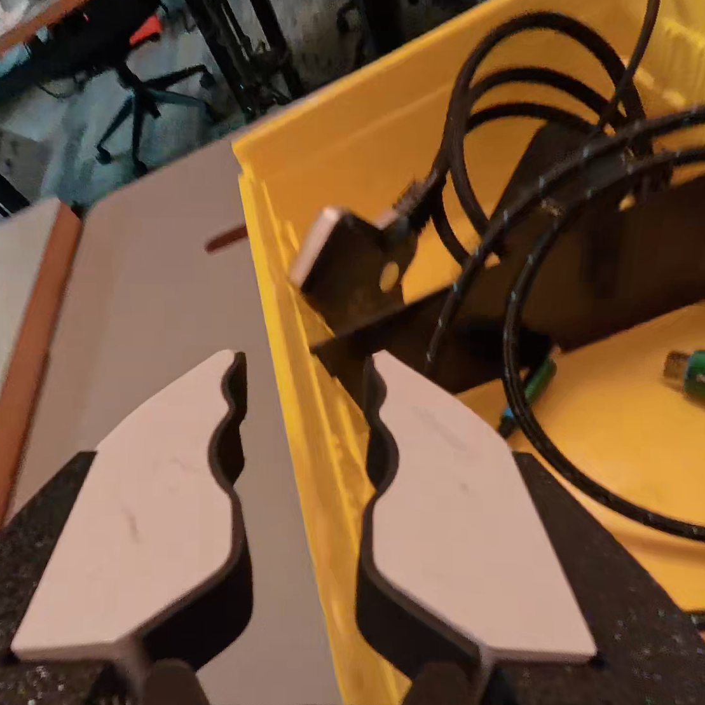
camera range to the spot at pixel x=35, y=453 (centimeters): 35
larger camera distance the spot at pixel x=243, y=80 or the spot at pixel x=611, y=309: spot at pixel x=243, y=80
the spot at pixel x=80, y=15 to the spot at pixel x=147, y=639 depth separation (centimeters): 136
